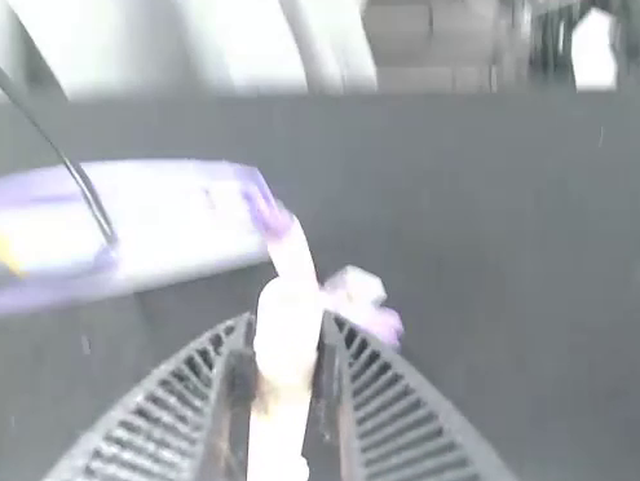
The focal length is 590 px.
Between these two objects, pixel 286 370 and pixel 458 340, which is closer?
pixel 286 370

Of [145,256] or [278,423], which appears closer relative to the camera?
[278,423]

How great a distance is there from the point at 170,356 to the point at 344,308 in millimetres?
117

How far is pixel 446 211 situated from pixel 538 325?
100 mm

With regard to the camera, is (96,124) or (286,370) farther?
(96,124)

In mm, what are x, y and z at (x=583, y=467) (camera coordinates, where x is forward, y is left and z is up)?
(309, -138, -119)

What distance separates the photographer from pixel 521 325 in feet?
1.174

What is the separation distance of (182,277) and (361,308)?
0.128 m

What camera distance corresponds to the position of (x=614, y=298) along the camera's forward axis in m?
0.360

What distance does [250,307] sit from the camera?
389 mm

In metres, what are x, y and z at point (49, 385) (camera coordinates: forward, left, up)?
(0.375, 0.174, -0.094)

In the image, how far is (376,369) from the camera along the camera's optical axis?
113 mm

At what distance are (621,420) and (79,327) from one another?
33.8 centimetres

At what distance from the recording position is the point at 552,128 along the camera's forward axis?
1.436 ft

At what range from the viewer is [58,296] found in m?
0.412

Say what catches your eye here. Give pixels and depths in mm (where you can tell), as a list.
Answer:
- pouch (127, 232)
- pen (282, 382): 128 mm

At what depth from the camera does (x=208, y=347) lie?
0.120 metres

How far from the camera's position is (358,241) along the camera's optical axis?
406mm
